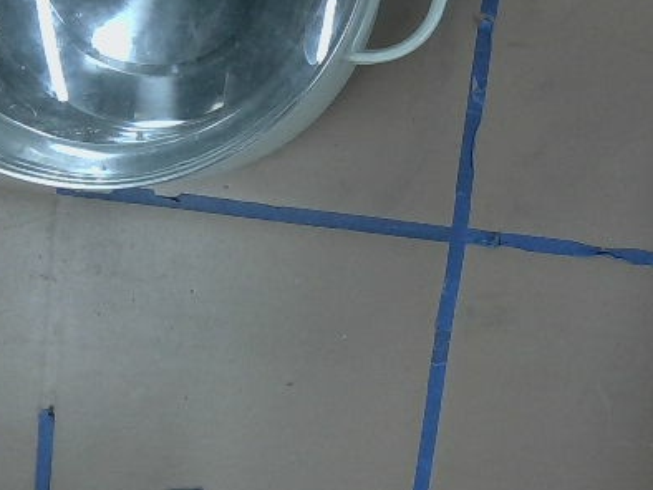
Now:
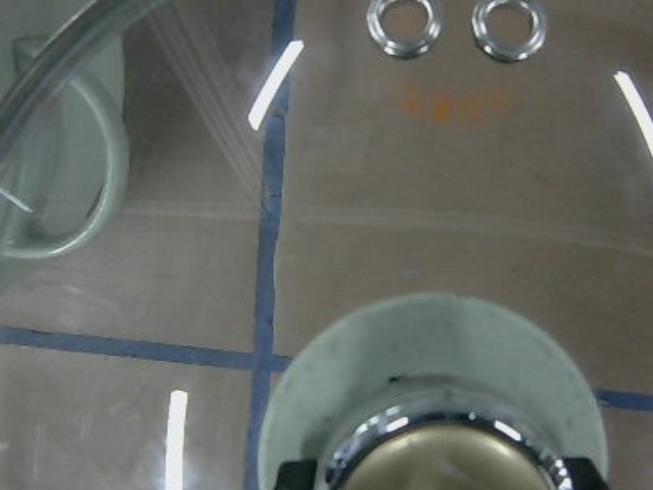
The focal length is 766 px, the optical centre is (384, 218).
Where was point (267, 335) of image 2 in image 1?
[467, 208]
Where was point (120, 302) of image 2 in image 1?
[353, 171]
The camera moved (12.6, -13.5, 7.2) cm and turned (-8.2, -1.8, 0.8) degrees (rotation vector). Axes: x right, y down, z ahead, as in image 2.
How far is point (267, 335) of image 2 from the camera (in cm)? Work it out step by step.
In image 1: (467, 208)
Lens distortion: small
With the camera's turn undone = (467, 208) rotated by (8.2, 1.8, -0.8) degrees = (492, 96)
Parallax in y = 96 − 335 = -239 px
Pixels from centre = 96 − 218 = -122 px
Depth = (focal length × move down − pixels from centre × move ahead) / parallax = (766 × (-13.5) − (-122) × 7.2) / (-239) = (-10341 − (-878.4)) / (-239) = -9462.6 / (-239) = 39.6 cm
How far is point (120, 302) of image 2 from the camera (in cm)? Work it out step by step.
In image 1: (353, 171)
Lens distortion: small
With the camera's turn undone = (353, 171) rotated by (8.2, 1.8, -0.8) degrees = (375, 60)
Parallax in x = 375 − 120 = 255 px
Pixels from centre = 375 − 384 = -9 px
Depth = (focal length × move right − pixels from centre × move ahead) / parallax = (766 × 12.6 − (-9) × 7.2) / 255 = (9651.6 − (-64.8)) / 255 = 9716.4 / 255 = 38.1 cm
